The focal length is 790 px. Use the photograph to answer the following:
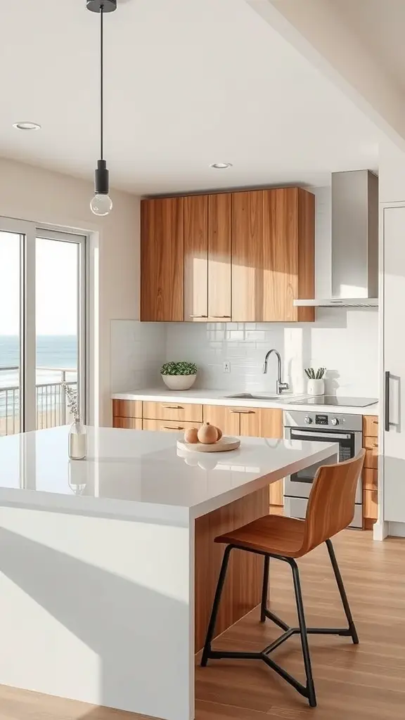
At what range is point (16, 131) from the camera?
4445 mm

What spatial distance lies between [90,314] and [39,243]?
740 mm

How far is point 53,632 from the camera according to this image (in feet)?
9.58

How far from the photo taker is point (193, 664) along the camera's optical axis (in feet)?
8.70

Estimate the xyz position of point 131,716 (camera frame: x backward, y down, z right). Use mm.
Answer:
(-2744, 1236, -245)

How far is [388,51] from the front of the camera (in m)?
3.35

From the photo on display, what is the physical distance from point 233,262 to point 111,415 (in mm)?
1533

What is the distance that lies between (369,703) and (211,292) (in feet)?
12.6

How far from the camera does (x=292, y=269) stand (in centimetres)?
588

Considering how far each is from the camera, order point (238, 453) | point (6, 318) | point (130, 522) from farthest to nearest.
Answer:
point (6, 318) → point (238, 453) → point (130, 522)

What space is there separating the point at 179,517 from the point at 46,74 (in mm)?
2132

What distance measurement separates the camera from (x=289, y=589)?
413 cm

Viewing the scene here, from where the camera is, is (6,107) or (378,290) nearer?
(6,107)

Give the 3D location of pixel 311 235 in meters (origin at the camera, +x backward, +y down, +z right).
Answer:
(-6.06, -0.95, 0.83)

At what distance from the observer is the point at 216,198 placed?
20.3 ft

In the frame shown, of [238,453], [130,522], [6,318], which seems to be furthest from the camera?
[6,318]

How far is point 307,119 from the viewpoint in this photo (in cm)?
419

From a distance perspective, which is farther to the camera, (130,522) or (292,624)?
(292,624)

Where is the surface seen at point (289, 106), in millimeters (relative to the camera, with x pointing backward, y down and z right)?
(-3953, -1264, 433)

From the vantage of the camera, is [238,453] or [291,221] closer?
[238,453]

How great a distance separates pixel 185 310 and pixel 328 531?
349 centimetres

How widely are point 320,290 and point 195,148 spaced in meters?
1.76

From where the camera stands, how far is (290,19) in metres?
2.46
